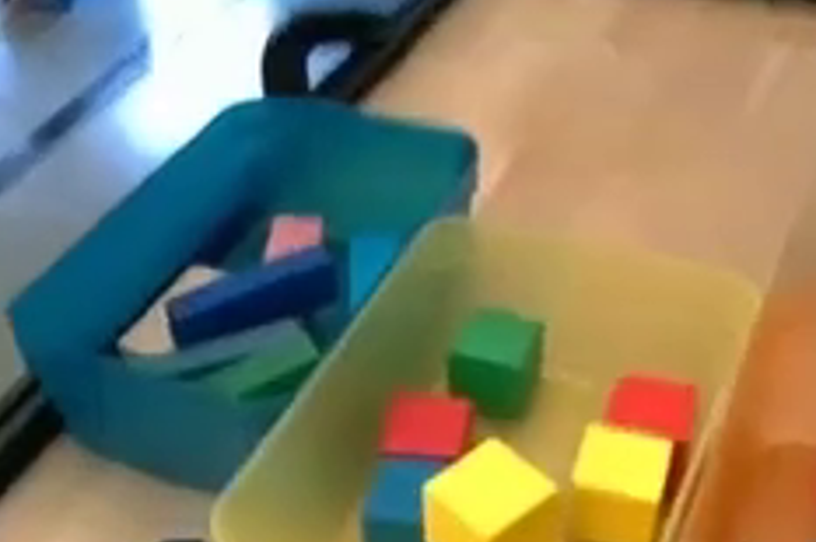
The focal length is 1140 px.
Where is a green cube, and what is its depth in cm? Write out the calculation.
Pixel: (499, 337)
Endpoints: (480, 410), (512, 313)
Span in pixels = √((512 − 480)² + (410 − 313)²) = 102 px
True span ≈ 4.0 cm
Distance = focal length × true span / span in pixels = 1140 × 4.0 / 102 = 44.7 cm
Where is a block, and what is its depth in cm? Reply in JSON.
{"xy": [625, 463], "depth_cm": 38.6}
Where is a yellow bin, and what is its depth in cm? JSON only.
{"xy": [649, 316], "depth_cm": 42.7}
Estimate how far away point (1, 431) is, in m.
0.455
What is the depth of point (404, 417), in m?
0.413
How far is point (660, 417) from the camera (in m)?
0.399
